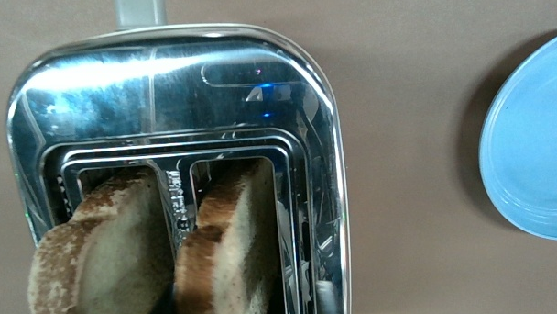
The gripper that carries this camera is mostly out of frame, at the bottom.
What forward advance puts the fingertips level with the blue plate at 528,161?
0.171 m.

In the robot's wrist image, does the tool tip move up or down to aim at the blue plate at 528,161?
Up.

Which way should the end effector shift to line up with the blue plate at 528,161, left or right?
Right.

